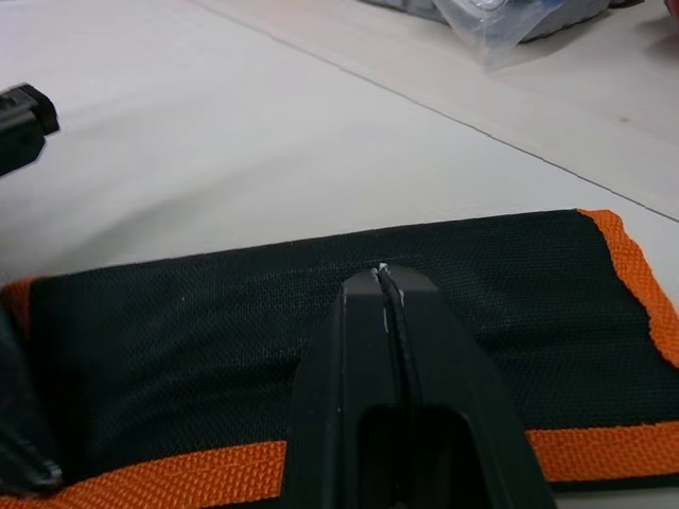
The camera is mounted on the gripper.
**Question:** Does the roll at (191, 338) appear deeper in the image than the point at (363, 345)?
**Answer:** yes

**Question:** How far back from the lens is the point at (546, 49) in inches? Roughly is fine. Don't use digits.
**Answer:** ten inches

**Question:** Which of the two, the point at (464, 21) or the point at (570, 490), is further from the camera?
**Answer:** the point at (464, 21)

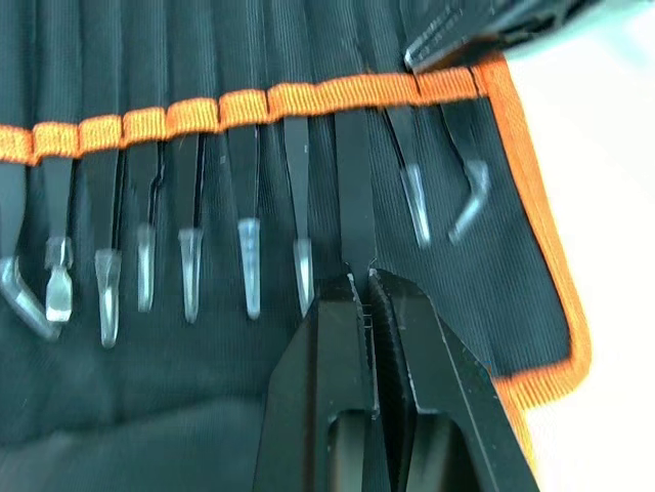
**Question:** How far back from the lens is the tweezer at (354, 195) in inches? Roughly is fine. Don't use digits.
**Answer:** four inches

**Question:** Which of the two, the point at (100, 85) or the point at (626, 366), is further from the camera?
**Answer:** the point at (100, 85)

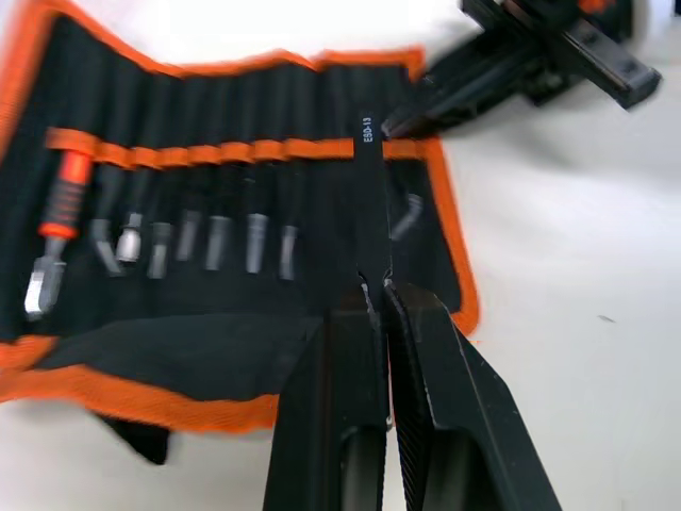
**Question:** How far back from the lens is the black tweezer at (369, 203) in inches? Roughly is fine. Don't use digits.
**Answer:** four inches

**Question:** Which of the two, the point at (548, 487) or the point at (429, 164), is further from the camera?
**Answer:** the point at (429, 164)

